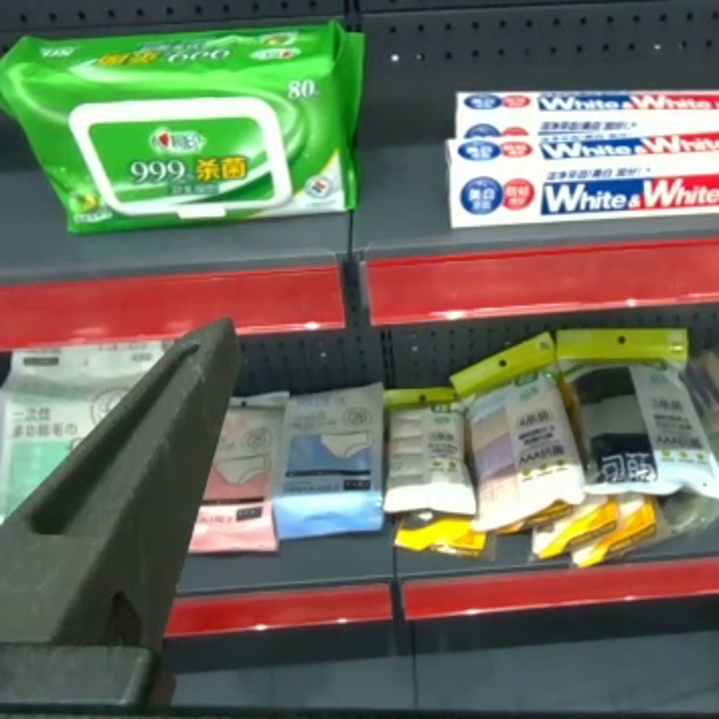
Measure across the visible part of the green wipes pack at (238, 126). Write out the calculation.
Physical size: about 18.0 cm
Opposite edges: (29, 136), (355, 121)
Size in pixels = sqrt((355 - 29)^2 + (136 - 121)^2) = 326 px
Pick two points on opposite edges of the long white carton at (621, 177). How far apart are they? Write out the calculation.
Physical size: about 4.5 cm
Opposite edges: (620, 138), (624, 217)
Size in pixels = sqrt((624 - 620)^2 + (217 - 138)^2) = 79 px
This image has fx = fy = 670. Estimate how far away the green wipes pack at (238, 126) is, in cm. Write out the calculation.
Depth = focal length * physical size / size in pixels = 670 * 18.0 / 326 = 37.0 cm
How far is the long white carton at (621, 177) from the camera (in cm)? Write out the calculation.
Depth = focal length * physical size / size in pixels = 670 * 4.5 / 79 = 38.2 cm
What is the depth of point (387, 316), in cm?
39.4
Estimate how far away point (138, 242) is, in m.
0.411
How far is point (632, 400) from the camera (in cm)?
70.3
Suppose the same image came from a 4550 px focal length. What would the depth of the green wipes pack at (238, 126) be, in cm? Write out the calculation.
Depth = focal length * physical size / size in pixels = 4550 * 18.0 / 326 = 251.2 cm
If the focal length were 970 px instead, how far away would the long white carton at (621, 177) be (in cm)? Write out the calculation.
Depth = focal length * physical size / size in pixels = 970 * 4.5 / 79 = 55.3 cm
